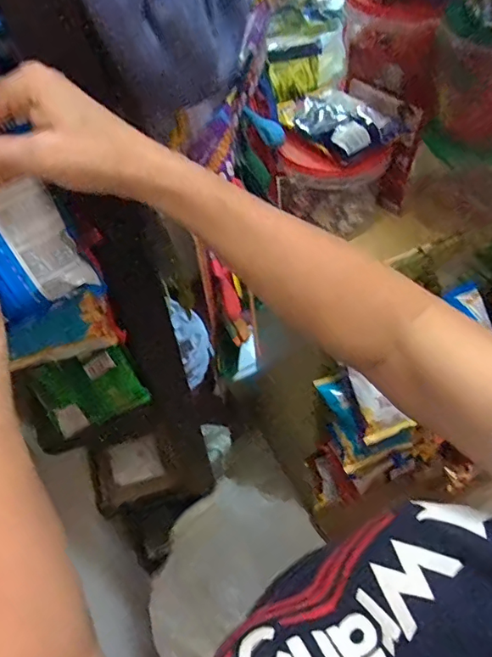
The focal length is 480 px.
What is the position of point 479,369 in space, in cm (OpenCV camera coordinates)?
(13.9, 2.5, 28.9)

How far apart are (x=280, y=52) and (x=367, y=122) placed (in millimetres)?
618

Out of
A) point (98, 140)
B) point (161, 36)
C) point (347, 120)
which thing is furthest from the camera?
point (347, 120)

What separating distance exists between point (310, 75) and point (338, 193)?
0.576m

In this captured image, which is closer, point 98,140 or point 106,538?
point 98,140

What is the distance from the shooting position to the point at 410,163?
674 mm

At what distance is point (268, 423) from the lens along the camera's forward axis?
4.637 feet

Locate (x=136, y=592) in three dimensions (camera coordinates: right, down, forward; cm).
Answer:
(-19.7, 47.3, 87.1)

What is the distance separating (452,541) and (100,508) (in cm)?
76.3

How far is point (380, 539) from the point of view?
0.290 m

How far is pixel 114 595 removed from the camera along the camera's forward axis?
0.805 m

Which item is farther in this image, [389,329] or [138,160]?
[389,329]

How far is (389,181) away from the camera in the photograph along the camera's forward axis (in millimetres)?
699

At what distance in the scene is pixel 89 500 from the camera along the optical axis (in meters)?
0.861

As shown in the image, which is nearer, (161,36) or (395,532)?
(395,532)

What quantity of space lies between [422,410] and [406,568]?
10.6 centimetres

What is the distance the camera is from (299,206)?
690mm

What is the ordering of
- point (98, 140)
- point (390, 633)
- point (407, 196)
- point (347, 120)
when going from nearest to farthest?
point (390, 633)
point (98, 140)
point (347, 120)
point (407, 196)

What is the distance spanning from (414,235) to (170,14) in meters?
0.529

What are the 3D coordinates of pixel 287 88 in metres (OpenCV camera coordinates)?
(0.095, -0.555, 1.122)

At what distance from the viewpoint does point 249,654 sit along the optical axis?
26.9cm

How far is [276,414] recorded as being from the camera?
1.399 meters

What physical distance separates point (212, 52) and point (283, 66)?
2.844 feet
